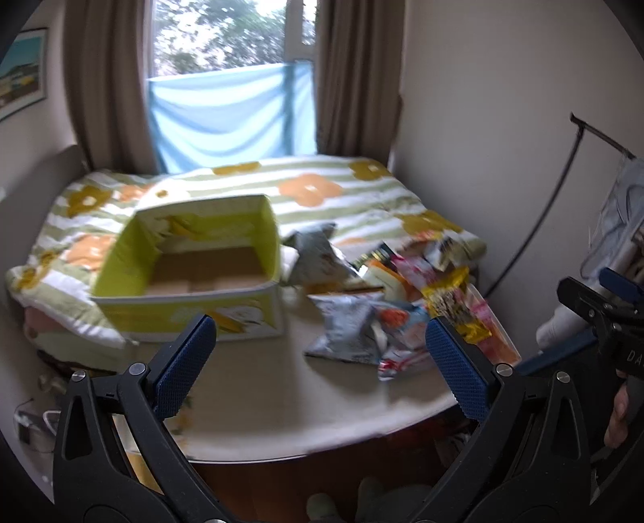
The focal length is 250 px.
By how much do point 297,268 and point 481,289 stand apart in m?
0.920

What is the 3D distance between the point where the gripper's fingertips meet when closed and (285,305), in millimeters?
305

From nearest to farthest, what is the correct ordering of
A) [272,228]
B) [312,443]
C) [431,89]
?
1. [312,443]
2. [272,228]
3. [431,89]

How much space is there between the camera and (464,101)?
80.5 centimetres

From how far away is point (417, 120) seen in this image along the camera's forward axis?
1160mm

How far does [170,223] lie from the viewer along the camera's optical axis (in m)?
0.463

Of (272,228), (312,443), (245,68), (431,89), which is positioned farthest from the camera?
(245,68)

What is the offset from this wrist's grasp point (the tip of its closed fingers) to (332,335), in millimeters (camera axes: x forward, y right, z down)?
(195, 14, 86)

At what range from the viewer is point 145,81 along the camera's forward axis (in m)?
0.863

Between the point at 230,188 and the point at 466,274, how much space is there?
41.95 inches

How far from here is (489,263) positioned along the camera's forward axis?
2.882 feet

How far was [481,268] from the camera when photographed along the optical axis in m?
0.925

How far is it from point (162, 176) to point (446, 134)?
61.29 inches

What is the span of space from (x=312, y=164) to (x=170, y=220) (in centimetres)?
100.0

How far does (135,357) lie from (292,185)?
3.213 feet

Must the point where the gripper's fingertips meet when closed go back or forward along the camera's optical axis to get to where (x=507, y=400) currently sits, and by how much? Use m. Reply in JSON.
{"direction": "back", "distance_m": 0.083}

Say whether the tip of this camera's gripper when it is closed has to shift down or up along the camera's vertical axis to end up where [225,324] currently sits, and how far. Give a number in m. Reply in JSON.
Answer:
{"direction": "down", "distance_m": 0.078}

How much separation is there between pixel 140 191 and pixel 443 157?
159.6 cm

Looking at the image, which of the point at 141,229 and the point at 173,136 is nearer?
the point at 141,229

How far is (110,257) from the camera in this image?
1.046ft

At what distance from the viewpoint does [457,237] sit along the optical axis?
29.95 inches

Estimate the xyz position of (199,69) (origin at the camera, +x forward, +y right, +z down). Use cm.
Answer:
(104.3, -71.8, -103.6)

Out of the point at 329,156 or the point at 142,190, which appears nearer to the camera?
the point at 142,190

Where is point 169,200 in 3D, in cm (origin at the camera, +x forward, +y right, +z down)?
(100.7, -72.8, -22.1)

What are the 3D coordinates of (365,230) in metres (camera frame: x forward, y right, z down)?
(0.863, 0.150, -0.058)

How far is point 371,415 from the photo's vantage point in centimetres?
28.1

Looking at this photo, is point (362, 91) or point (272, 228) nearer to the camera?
point (272, 228)
